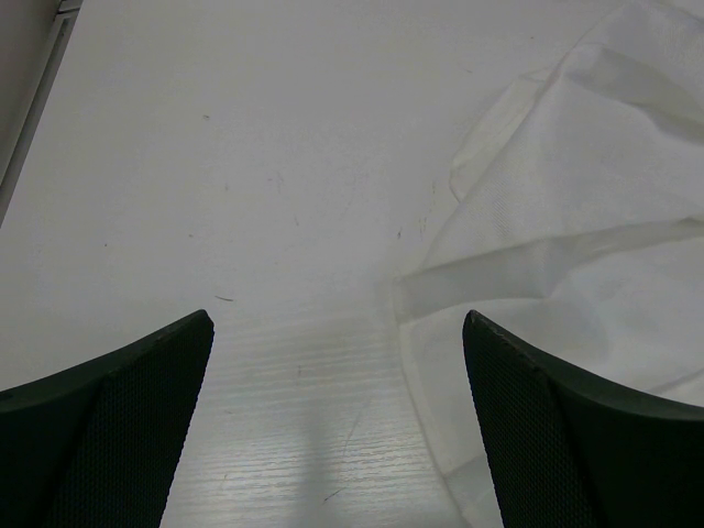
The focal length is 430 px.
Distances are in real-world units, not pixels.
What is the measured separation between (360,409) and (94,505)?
0.15 metres

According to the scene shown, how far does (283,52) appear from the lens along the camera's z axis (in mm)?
364

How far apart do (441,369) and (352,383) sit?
0.05 metres

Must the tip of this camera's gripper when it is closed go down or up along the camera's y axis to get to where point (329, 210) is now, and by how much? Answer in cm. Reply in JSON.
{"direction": "up", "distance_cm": 5.4}

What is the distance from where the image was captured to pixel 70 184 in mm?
321

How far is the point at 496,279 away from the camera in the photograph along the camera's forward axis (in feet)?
0.78

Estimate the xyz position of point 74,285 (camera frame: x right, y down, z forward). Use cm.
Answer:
(-17.9, 1.1, 27.6)

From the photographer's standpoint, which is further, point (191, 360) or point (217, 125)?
point (217, 125)

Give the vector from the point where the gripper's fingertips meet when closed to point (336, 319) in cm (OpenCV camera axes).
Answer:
(-0.3, 1.2, 9.2)

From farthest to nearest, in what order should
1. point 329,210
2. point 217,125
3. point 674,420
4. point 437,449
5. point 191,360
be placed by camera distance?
point 217,125
point 329,210
point 437,449
point 191,360
point 674,420

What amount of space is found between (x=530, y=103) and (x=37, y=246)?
35.7cm

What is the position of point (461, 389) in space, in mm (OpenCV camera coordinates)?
(54, 61, 215)

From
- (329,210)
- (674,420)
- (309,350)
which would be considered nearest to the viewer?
(674,420)

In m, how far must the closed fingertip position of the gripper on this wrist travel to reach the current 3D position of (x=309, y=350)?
0.09

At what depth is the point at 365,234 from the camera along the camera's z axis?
26.6 cm

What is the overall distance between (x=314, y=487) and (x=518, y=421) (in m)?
0.14

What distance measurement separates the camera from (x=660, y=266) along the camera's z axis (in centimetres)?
23.2

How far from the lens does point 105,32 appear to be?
412 mm

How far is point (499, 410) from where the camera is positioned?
0.11 metres

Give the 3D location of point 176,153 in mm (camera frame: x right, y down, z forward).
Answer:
(-131, -86, 322)

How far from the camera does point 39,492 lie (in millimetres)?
68

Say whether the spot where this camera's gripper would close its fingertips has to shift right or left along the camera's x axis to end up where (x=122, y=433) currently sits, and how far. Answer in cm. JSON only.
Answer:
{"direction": "left", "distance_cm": 4.3}

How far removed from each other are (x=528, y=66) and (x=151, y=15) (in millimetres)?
353

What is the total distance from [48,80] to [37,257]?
0.704 feet

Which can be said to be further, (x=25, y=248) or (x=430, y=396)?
(x=25, y=248)

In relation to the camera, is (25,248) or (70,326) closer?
(70,326)

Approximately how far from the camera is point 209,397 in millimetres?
230
